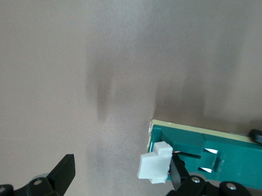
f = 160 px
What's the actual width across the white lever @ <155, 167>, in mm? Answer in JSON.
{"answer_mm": 26}
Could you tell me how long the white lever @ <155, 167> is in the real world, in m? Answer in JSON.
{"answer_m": 0.038}
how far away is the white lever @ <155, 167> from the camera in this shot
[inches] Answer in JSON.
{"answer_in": 5.4}
